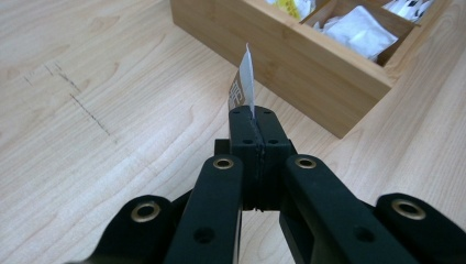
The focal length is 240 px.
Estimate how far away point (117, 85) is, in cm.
23.3
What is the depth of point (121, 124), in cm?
21.2
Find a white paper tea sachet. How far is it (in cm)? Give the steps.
Pixel: (355, 30)
Endpoints: (341, 18), (379, 52)
Span in pixels = sqrt((379 - 341)^2 + (52 - 18)^2) = 51 px
Real span ≈ 4.1 cm
Depth = focal length * real span / span in pixels = 240 * 4.1 / 51 = 19.3 cm
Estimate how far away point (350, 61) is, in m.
0.17
